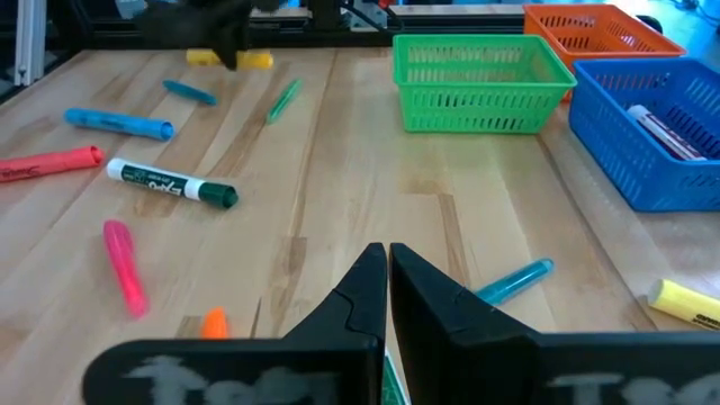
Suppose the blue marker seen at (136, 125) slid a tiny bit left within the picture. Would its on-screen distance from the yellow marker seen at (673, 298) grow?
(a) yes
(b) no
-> a
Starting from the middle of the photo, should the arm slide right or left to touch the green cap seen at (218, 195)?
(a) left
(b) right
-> a
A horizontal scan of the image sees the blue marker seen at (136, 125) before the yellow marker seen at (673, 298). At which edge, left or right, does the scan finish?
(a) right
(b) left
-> a
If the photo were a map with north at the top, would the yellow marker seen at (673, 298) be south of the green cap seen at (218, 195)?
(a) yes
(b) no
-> a
